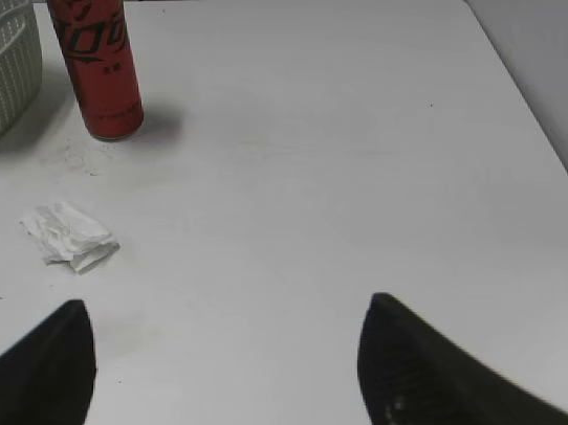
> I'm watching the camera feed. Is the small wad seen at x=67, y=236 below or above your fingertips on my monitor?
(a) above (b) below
a
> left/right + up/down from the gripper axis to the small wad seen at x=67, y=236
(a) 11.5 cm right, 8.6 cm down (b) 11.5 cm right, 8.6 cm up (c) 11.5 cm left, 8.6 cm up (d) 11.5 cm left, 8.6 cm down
d
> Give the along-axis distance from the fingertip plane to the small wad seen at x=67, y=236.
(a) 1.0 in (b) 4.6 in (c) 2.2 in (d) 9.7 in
d
